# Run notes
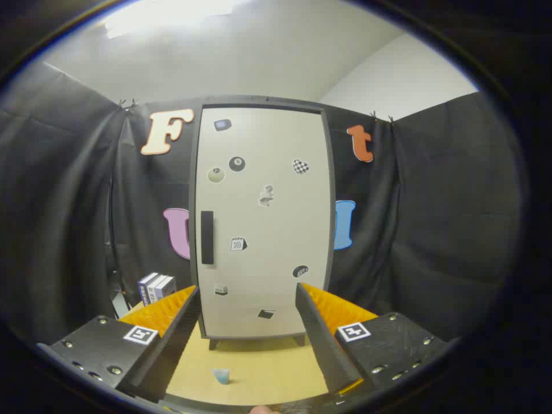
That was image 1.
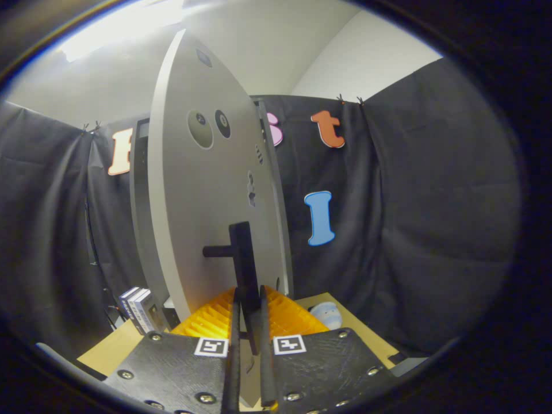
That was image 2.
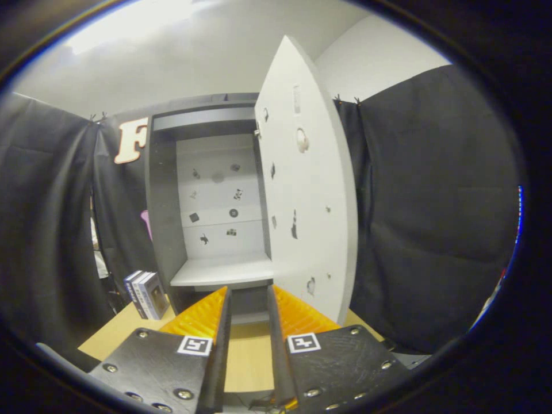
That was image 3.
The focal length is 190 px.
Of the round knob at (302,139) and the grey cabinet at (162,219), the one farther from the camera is the grey cabinet.
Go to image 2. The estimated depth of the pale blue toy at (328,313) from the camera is 61.1cm.
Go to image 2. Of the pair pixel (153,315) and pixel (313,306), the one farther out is pixel (313,306).
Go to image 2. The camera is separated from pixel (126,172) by 69.5cm.
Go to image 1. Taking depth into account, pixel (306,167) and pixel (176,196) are 63.0cm apart.
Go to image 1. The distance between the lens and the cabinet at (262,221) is 43.3cm.
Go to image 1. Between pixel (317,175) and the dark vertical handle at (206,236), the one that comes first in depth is the dark vertical handle at (206,236).
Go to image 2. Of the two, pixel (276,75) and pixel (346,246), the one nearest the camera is pixel (346,246).
